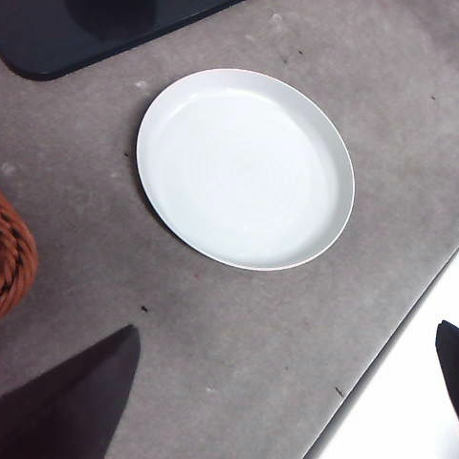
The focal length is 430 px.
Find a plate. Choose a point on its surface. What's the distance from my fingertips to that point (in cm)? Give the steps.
Where the fingertips would meet: pixel (292, 334), depth: about 12.3 cm
Plate: pixel (182, 115), depth: about 36.6 cm
Ahead = object depth - fingertip depth = 36.6 - 12.3 = 24.3 cm
Right of the fingertips: about -9.1 cm
Down from the fingertips: about -12.6 cm
Distance = sqrt(ahead^2 + right^2 + down^2) = sqrt(24.3^2 + (-9.1)^2 + (-12.6)^2) = 28.8 cm
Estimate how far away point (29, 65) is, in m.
0.332
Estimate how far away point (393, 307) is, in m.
0.384
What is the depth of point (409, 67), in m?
0.510
